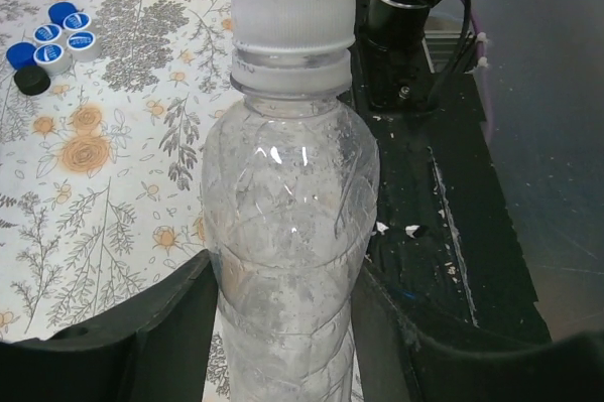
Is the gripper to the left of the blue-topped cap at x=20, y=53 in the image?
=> no
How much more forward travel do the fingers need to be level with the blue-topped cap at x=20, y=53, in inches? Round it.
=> 12 inches
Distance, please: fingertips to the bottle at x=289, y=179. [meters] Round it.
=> 0.05 meters
